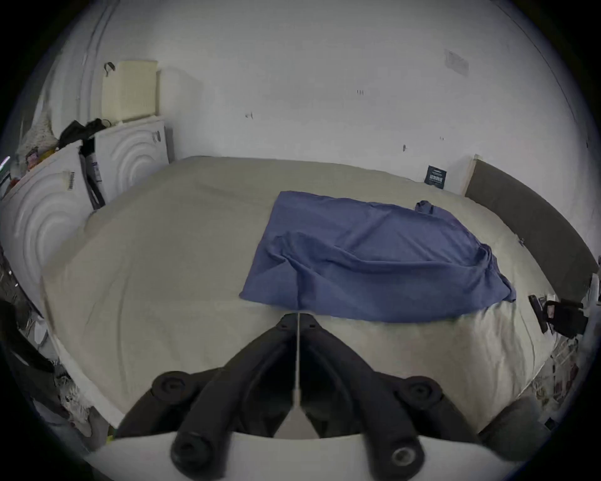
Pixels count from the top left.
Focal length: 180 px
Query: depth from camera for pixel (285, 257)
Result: 280 mm.
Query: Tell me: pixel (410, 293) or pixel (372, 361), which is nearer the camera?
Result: Pixel (372, 361).
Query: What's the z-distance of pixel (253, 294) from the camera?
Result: 230 mm.
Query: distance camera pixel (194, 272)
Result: 247 mm.
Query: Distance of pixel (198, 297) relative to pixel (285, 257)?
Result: 146 mm.
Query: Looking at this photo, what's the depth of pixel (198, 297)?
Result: 215 mm.
